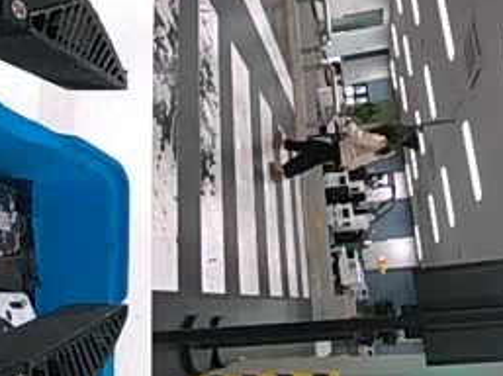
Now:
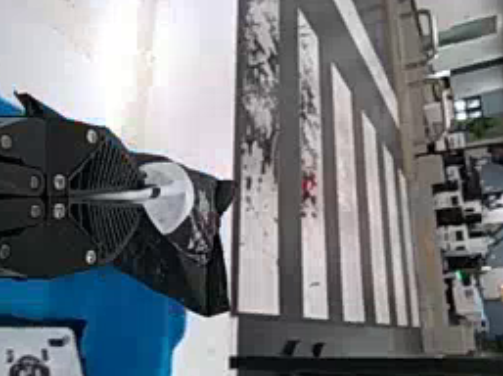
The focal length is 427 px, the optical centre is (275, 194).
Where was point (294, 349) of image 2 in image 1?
[193, 323]
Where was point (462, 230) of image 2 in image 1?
[348, 207]
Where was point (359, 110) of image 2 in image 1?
[256, 90]
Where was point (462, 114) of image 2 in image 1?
[351, 99]
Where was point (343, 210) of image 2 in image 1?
[240, 188]
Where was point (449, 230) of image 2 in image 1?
[336, 207]
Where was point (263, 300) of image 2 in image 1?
[162, 277]
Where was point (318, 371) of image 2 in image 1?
[216, 341]
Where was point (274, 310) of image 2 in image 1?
[173, 286]
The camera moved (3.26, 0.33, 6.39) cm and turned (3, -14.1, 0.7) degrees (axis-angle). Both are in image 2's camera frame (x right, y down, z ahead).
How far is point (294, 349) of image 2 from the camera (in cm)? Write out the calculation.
Same point in image 1: (193, 323)
Lens distortion: small
Without the rotation = (193, 323) rotated by (-3, 14.1, -0.7) degrees = (300, 346)
Parallax in x = 300 - 294 = 6 px, too small to triangulate
Depth by eye ~ 234.4 cm
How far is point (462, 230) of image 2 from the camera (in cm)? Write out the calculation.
Same point in image 1: (348, 207)
Lens distortion: small
Without the rotation = (348, 207) rotated by (-3, 14.1, -0.7) degrees = (464, 230)
Parallax in x = 464 - 462 = 2 px, too small to triangulate
Depth by eye ~ 738.8 cm
